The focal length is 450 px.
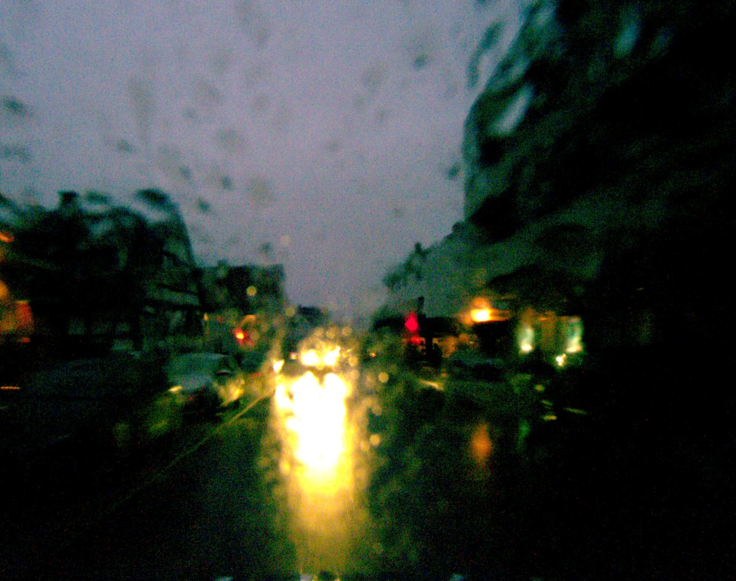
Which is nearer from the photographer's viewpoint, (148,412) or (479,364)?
(148,412)

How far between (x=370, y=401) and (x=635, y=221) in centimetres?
797

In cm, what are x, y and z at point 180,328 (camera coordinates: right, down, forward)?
(-962, 193, 2196)

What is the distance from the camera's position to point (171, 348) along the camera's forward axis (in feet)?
68.2

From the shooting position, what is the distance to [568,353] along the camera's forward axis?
16.1 meters

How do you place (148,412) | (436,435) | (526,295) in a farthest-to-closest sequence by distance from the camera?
(526,295), (436,435), (148,412)

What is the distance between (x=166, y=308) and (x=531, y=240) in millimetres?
15677

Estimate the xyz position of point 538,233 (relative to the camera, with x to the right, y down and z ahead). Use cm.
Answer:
(476, -152, 1392)

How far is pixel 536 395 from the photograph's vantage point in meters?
15.9

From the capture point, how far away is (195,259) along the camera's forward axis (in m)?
24.1

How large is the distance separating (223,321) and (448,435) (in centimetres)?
4612

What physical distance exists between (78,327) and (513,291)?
675 inches

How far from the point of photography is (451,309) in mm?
40687

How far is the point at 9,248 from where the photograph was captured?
10.4 metres

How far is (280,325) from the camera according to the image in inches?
2130

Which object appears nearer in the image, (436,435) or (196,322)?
(436,435)

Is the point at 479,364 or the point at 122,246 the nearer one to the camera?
the point at 122,246

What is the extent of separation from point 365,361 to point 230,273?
2006cm

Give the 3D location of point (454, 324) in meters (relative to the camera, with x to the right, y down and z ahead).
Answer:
(7.32, 3.08, 40.43)

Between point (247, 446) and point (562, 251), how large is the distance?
371 inches

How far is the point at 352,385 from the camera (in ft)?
65.9

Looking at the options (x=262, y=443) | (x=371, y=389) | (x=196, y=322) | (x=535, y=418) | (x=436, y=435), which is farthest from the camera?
(x=196, y=322)

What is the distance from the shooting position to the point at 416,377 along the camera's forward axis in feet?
77.7
